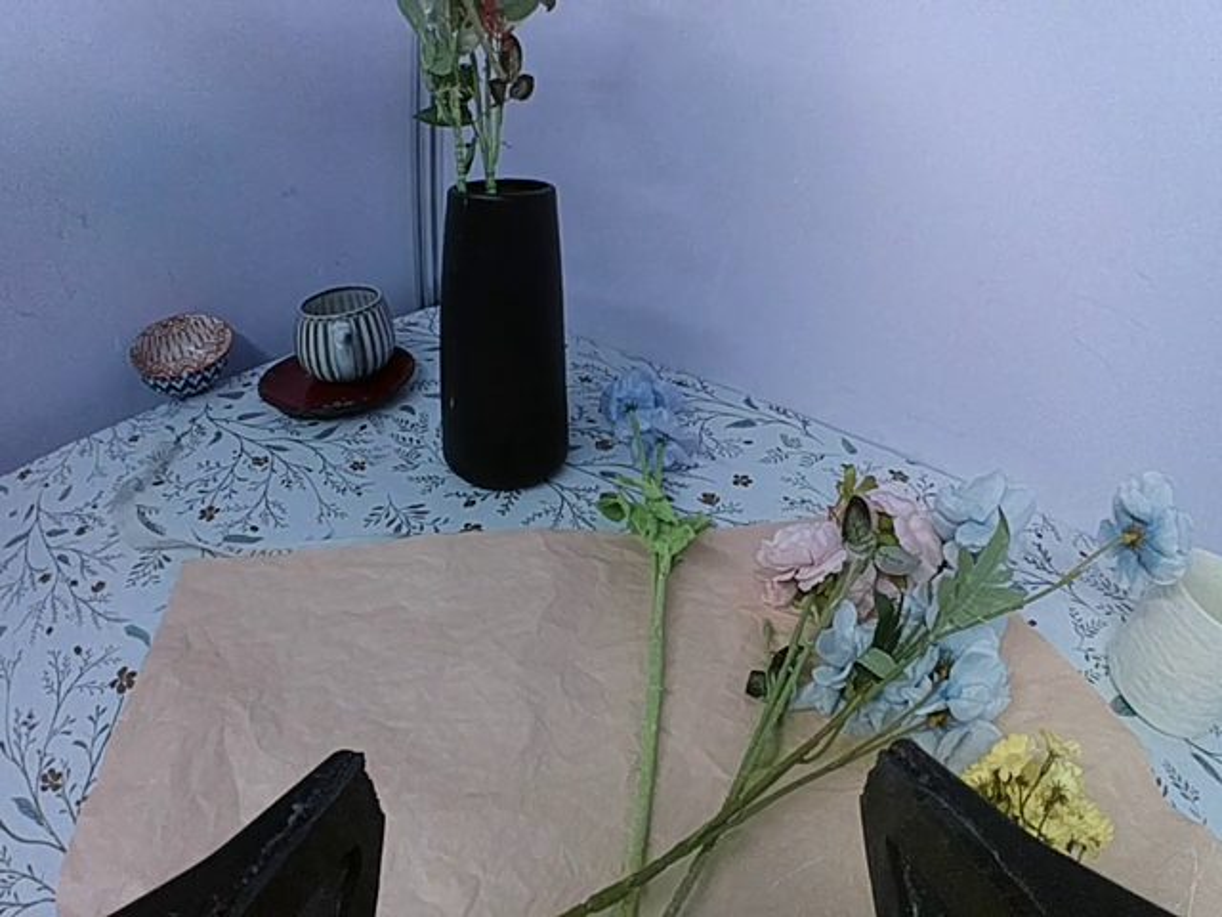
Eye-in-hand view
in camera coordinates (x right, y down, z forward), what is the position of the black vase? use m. (-0.070, -0.105, 0.397)
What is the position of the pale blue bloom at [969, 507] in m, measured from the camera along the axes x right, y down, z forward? (0.205, 0.030, 0.337)
